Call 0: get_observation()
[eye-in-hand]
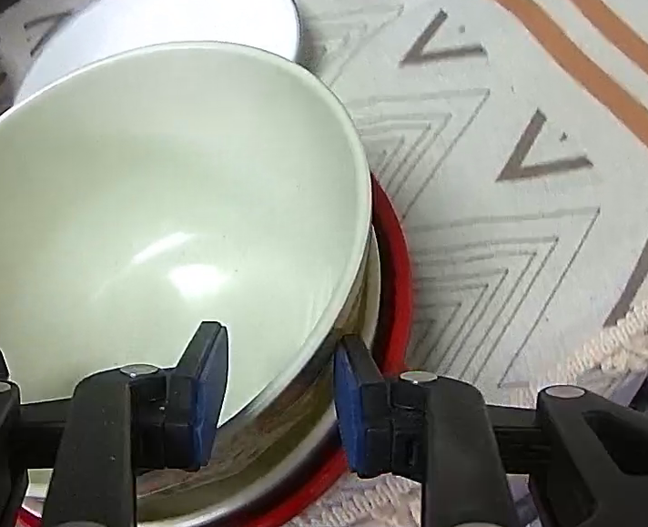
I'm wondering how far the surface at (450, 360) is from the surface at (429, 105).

0.125 m

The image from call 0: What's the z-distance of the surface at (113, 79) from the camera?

0.199 m

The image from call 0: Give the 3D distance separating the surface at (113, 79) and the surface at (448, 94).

0.173 m

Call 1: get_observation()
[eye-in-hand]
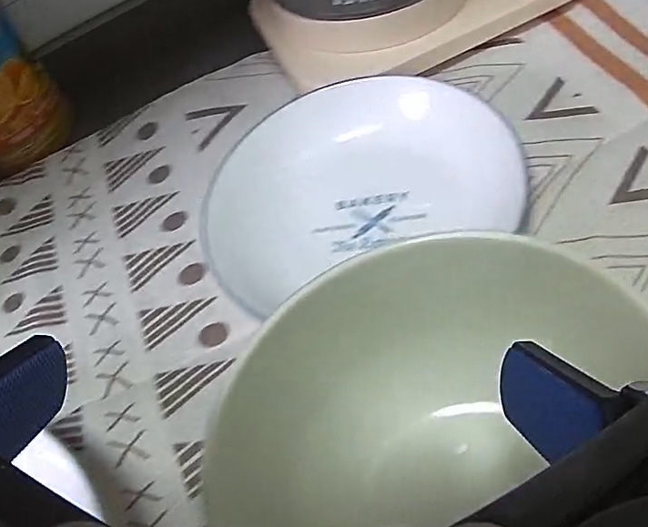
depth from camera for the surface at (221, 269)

0.341 m

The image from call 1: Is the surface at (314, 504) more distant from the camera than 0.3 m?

no

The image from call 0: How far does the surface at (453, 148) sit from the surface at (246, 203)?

0.130 m

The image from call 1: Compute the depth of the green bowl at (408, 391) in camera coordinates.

0.255 m

